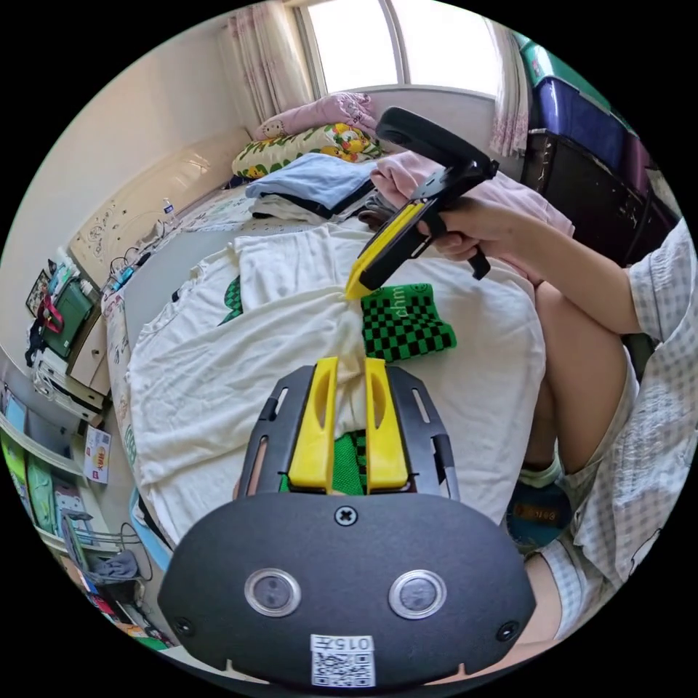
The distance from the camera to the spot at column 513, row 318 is 22 centimetres.
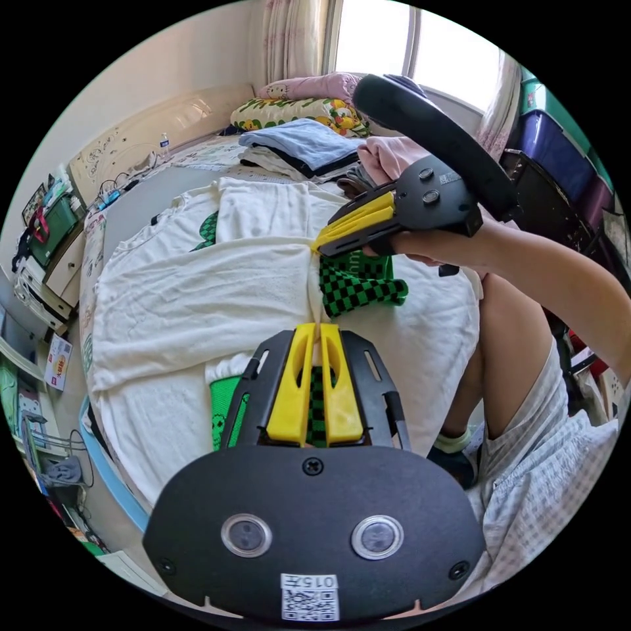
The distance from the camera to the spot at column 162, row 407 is 15 centimetres.
